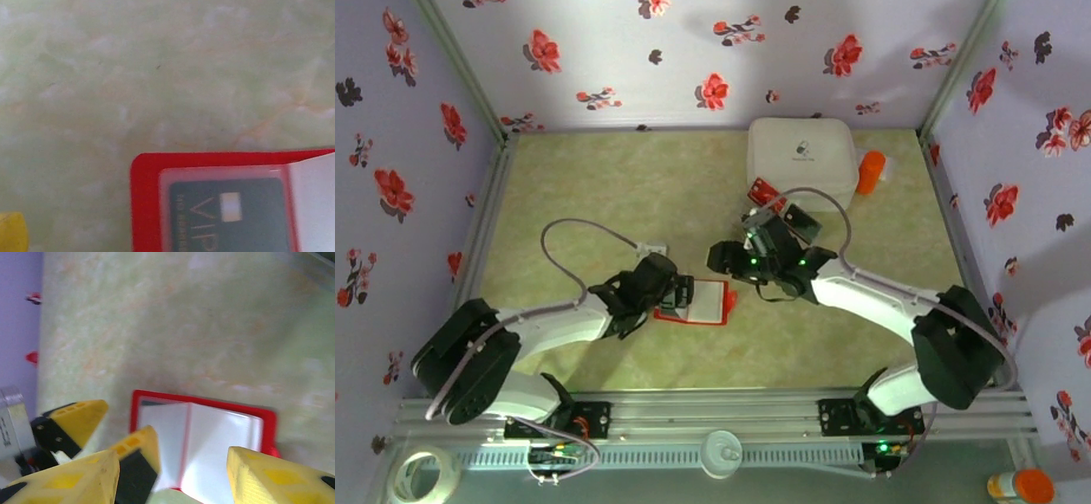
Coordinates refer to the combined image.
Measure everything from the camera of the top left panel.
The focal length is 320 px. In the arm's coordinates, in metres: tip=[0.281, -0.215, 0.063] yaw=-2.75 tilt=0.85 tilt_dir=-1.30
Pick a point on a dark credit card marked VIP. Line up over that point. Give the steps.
Dark credit card marked VIP: at (239, 240)
Going straight down, the gripper lands at: (172, 212)
Offset right in the picture ~ 0.026 m
Offset up in the picture ~ -0.010 m
Picture right, in the arm's axes = (cos(yaw), sin(yaw)) = (cos(-2.75), sin(-2.75)) = (-0.924, -0.382)
Picture up, in the arm's axes = (-sin(yaw), cos(yaw)) = (0.382, -0.924)
Move = offset right * picture right + offset up * picture up = 0.026 * (-0.924, -0.382) + (-0.010) * (0.382, -0.924) = (-0.028, -0.001) m
New position = tip + move = (0.281, -0.215) + (-0.028, -0.001) = (0.253, -0.216) m
Distance to move = sqrt((-0.028)**2 + (-0.001)**2) = 0.028 m
Lined up to begin with (within 0.02 m)? 0.028 >= 0.02, so no
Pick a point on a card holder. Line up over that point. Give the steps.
Card holder: at (146, 225)
Going straight down, the gripper lands at: (172, 212)
Offset right in the picture ~ -0.010 m
Offset up in the picture ~ -0.005 m
Picture right, in the arm's axes = (cos(yaw), sin(yaw)) = (cos(-2.75), sin(-2.75)) = (-0.924, -0.382)
Picture up, in the arm's axes = (-sin(yaw), cos(yaw)) = (0.382, -0.924)
Move = offset right * picture right + offset up * picture up = -0.010 * (-0.924, -0.382) + (-0.005) * (0.382, -0.924) = (0.007, 0.008) m
New position = tip + move = (0.281, -0.215) + (0.007, 0.008) = (0.288, -0.207) m
Distance to move = sqrt(0.007**2 + 0.008**2) = 0.011 m
Lined up to begin with (within 0.02 m)? 0.011 < 0.02, so yes
